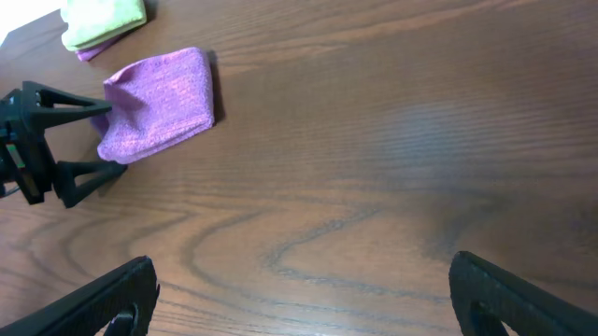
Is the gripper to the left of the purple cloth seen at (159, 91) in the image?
No
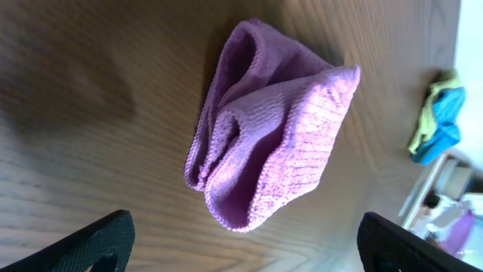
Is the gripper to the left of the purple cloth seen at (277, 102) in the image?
Yes
